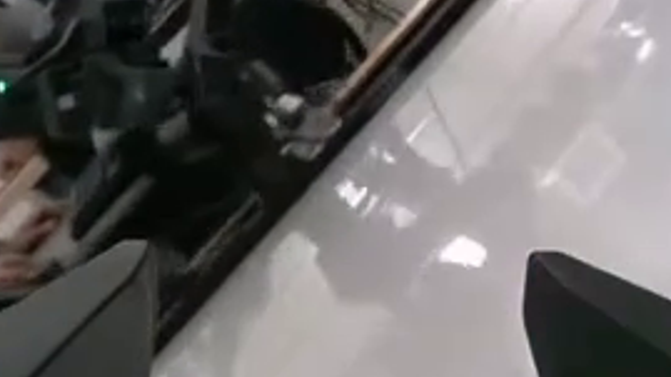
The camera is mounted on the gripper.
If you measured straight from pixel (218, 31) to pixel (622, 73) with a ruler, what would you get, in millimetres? around 441 millimetres
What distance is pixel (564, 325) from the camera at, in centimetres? around 10 centimetres
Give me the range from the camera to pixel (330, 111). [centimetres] around 89 centimetres
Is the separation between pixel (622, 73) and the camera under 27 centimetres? no
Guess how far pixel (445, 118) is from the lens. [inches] around 28 inches
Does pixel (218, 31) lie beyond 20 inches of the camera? yes
